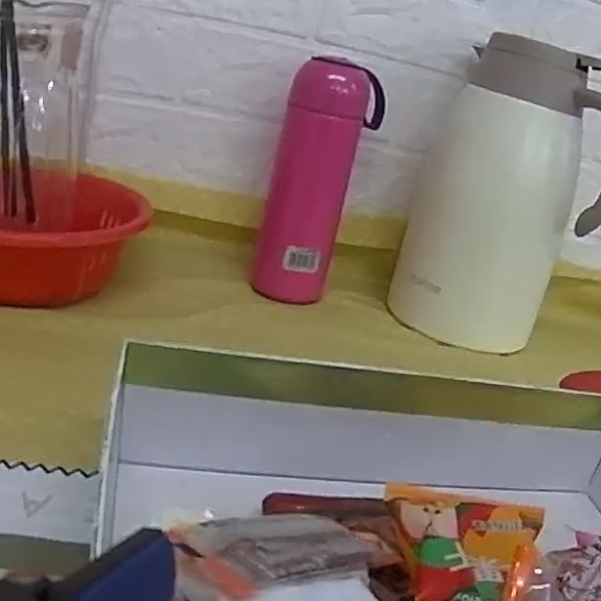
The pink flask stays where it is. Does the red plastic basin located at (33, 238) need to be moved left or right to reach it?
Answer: Right.
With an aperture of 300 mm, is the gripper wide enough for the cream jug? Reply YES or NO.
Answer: YES.
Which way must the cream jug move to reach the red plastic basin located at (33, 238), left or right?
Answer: Left.
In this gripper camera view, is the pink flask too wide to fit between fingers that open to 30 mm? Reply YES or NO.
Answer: YES.
